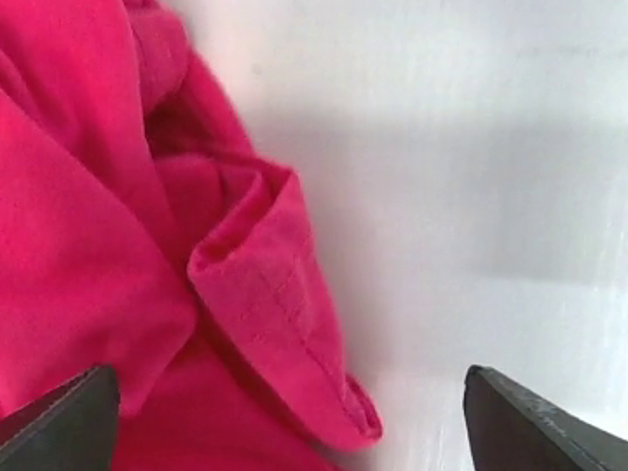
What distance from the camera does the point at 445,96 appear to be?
171 millimetres

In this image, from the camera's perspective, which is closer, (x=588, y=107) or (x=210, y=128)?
(x=588, y=107)

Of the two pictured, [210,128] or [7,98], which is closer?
[7,98]

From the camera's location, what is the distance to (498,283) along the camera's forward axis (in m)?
0.171

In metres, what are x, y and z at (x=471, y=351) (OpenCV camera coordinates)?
(0.041, 0.030, 0.175)

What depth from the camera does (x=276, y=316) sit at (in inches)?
6.25

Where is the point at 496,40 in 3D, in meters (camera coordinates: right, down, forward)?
(0.042, -0.045, 0.165)

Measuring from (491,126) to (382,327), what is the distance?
0.058m

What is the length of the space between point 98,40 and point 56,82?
13 millimetres

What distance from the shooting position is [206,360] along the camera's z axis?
0.556ft

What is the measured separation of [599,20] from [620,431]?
0.314ft

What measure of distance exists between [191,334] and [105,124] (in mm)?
53

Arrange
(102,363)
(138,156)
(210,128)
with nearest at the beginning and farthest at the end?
1. (102,363)
2. (138,156)
3. (210,128)

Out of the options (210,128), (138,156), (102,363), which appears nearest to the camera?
(102,363)

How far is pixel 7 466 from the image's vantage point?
90 mm

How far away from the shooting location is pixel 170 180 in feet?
0.578

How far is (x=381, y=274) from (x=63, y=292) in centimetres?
8.0

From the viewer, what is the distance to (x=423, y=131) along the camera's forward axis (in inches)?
6.86

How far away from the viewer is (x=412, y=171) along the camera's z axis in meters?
0.176

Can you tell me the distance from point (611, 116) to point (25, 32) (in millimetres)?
132

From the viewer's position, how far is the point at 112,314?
153mm

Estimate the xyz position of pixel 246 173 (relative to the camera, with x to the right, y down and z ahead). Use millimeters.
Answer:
(-17, -15, 175)
